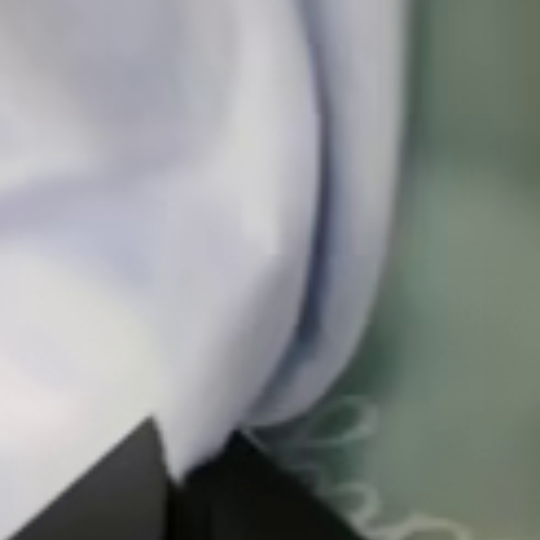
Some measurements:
Pixel x=138, y=507 lies at roughly fifteen centimetres from the camera.
The estimated depth of pixel x=94, y=515 from the camera is fourteen centimetres.
Pixel x=28, y=529 appears at a camera distance of fourteen centimetres.
